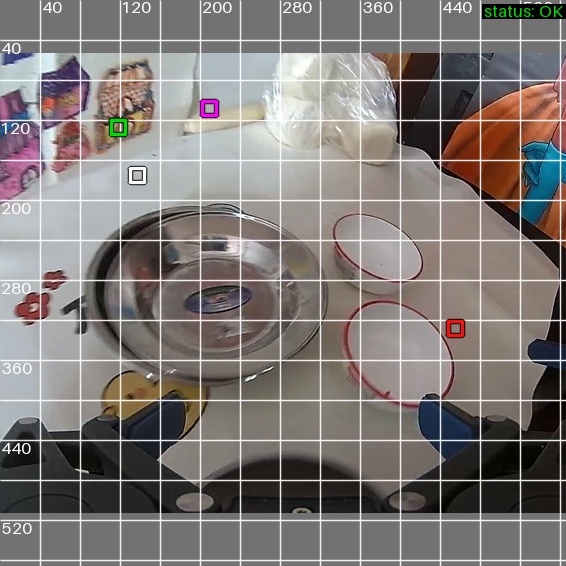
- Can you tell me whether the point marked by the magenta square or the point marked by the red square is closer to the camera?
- the point marked by the red square
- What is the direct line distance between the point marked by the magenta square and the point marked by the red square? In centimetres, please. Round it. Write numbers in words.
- forty-two centimetres
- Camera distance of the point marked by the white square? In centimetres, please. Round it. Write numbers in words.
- thirty-six centimetres
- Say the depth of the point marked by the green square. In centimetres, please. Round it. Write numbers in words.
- thirty-six centimetres
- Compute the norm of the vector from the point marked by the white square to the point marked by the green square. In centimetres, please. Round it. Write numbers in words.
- seven centimetres
